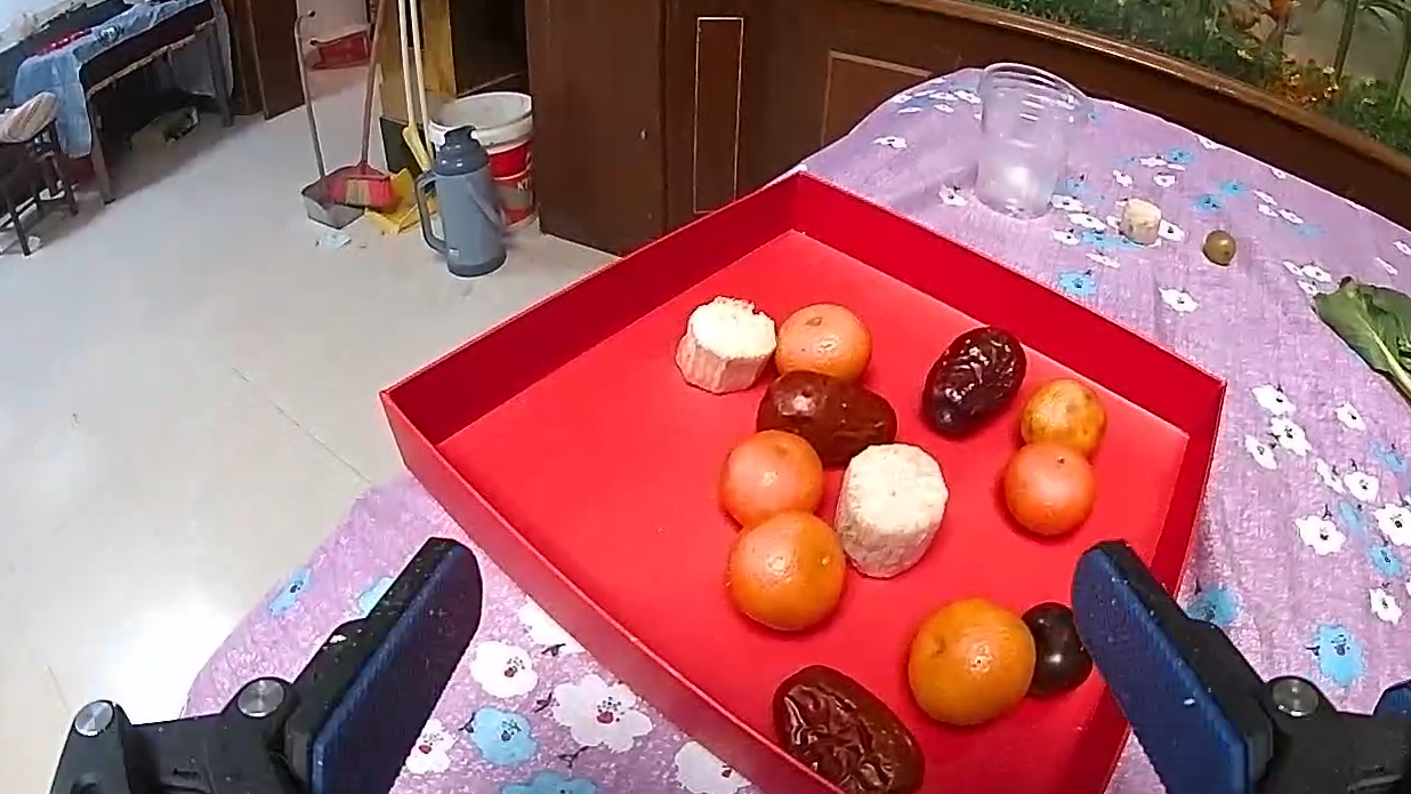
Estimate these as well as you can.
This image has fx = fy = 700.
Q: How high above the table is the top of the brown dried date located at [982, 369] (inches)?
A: 1.2
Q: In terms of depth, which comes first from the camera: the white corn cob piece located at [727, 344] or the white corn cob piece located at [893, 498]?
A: white corn cob piece located at [893, 498]
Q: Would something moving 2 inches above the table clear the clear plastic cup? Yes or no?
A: no
